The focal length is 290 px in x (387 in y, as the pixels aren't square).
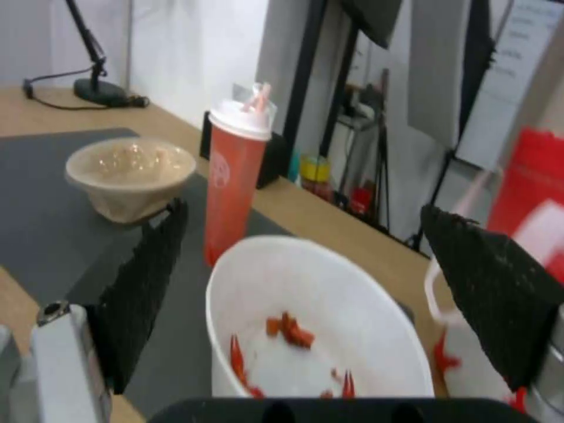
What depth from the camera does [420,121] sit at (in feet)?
5.746

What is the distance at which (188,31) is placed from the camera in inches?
36.25

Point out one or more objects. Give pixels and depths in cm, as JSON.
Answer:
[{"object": "white bowl", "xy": [317, 329], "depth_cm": 39.7}]

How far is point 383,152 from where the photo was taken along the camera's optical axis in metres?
2.498

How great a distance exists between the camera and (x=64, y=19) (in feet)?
3.524

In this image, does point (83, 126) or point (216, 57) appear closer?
point (83, 126)

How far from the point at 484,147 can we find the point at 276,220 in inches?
90.14

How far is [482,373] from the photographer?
0.958 ft

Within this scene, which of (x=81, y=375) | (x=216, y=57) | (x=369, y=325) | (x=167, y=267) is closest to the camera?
(x=81, y=375)

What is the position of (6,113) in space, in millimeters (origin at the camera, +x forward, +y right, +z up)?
(640, -627, 169)

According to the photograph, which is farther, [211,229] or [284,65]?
[284,65]

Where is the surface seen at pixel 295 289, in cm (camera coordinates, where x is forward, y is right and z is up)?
(39.7, 1.5, -8.0)

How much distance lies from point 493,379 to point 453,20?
1455 mm

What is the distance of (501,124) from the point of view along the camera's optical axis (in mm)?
2164

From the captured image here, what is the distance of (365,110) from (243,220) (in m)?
1.940

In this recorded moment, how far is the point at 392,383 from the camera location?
30.1 cm

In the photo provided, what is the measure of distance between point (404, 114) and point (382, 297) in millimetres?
2552

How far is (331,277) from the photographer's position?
39.0cm
